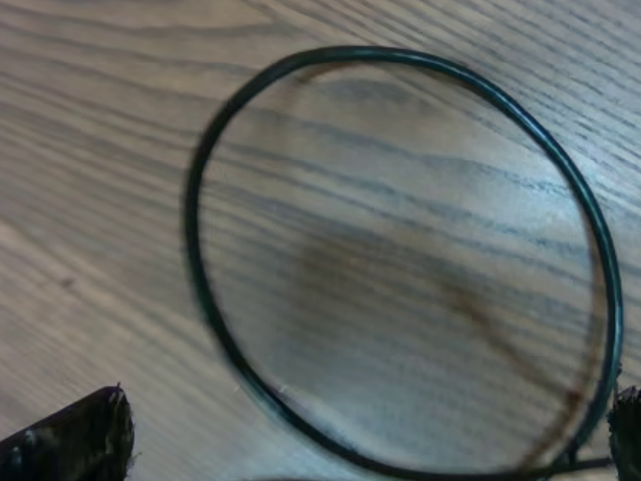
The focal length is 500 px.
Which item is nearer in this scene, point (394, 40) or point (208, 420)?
point (394, 40)

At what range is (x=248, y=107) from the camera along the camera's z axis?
0.192m

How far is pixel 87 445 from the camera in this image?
0.278 ft

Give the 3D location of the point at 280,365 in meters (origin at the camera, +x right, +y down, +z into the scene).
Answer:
(-0.015, 0.050, 0.199)

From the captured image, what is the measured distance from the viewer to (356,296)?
7.43 inches

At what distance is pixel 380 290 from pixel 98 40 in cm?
14.9

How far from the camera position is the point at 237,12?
19.0 centimetres

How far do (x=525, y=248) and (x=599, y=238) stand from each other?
0.99 inches

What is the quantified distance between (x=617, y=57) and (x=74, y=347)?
24.0 centimetres

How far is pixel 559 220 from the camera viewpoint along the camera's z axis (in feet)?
0.550

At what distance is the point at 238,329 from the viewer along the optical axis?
0.202 m

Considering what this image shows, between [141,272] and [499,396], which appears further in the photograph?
[141,272]

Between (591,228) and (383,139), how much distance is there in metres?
0.081

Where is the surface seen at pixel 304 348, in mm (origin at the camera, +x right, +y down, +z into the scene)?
(-6, 42, 196)

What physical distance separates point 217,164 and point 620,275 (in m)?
0.155

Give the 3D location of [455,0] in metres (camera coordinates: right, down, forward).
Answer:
(0.048, -0.085, 0.170)

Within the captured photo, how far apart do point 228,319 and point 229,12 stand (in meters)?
0.118

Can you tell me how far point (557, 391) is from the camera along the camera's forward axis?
0.173 meters

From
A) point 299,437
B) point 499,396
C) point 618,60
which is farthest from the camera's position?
point 299,437

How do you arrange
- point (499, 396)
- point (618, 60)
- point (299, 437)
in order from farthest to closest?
point (299, 437) → point (499, 396) → point (618, 60)

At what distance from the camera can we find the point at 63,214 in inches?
8.53

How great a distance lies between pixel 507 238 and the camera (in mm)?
173

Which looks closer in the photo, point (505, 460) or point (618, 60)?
point (618, 60)
